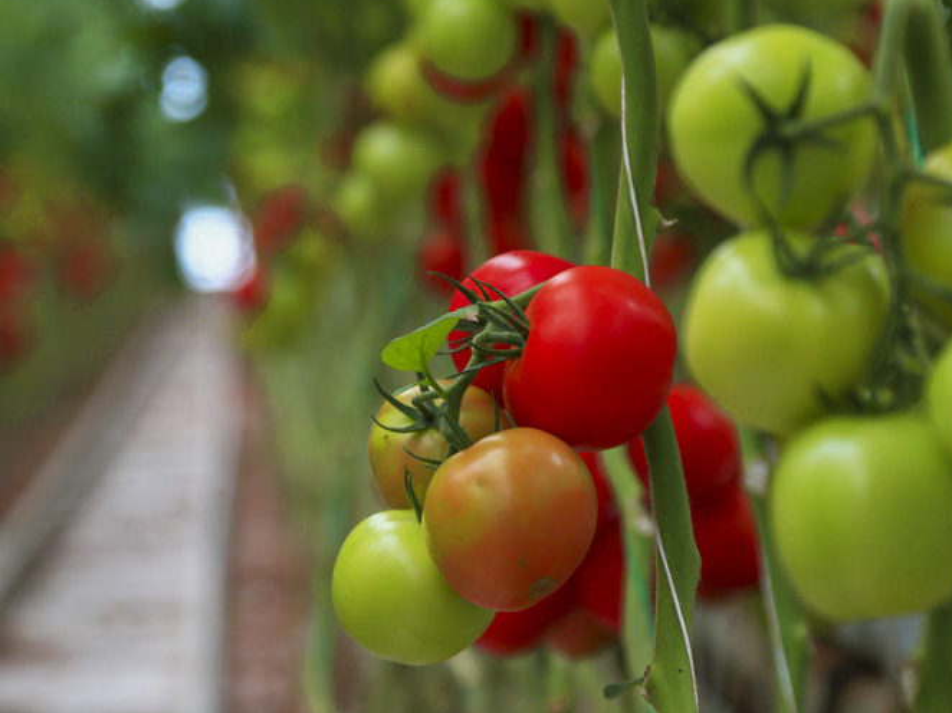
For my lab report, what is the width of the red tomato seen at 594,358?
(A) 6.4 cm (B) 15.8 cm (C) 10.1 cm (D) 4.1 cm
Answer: A
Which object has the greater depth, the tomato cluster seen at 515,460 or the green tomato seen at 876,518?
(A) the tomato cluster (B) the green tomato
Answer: A
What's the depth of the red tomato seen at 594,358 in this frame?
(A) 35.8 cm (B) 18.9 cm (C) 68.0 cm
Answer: C
